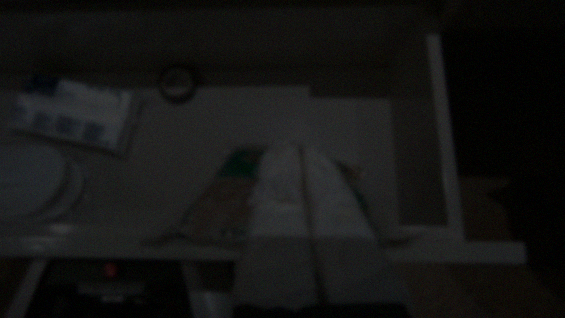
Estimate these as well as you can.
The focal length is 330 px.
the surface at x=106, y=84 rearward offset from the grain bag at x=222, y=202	208 mm
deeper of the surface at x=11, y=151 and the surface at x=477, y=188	The surface at x=477, y=188
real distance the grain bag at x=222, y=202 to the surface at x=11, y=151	376 mm
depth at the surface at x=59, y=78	501 mm
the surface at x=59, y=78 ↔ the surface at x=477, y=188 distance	987 mm
